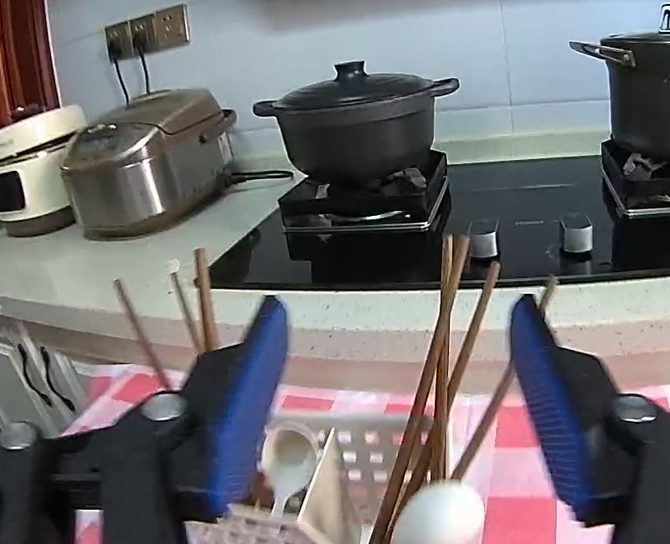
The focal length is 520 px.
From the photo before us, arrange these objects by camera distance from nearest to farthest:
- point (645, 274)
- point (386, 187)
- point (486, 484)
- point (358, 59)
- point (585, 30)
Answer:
1. point (486, 484)
2. point (645, 274)
3. point (386, 187)
4. point (585, 30)
5. point (358, 59)

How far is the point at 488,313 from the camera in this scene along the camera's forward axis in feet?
1.542

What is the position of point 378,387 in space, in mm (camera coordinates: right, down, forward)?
(43, 123, 536)

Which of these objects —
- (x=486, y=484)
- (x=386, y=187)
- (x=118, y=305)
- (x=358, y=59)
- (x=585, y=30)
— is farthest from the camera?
(x=358, y=59)

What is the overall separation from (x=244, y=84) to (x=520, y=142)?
59.6cm

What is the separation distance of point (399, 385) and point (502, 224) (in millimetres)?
256

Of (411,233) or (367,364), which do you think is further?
(411,233)

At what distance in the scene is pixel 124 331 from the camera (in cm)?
61.6

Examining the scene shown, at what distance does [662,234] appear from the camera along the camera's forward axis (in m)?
0.514

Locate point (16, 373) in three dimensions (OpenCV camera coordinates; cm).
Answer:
(-60.7, 21.7, 84.1)

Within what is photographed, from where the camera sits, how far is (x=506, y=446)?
43.3 centimetres

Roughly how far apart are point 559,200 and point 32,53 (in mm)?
1347

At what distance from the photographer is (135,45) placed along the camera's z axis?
1097mm

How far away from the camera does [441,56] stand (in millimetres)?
906

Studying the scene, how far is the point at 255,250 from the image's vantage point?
0.697 m

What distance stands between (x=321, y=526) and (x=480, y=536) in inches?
6.17

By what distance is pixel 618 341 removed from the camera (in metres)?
0.412

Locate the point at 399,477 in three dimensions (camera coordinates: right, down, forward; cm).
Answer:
(3.3, 11.6, 27.2)

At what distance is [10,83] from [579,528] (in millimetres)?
1546

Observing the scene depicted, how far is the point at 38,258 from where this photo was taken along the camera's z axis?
846mm

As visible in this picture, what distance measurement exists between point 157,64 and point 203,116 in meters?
0.332

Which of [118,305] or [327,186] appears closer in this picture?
[118,305]

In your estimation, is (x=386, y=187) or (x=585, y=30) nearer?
(x=386, y=187)
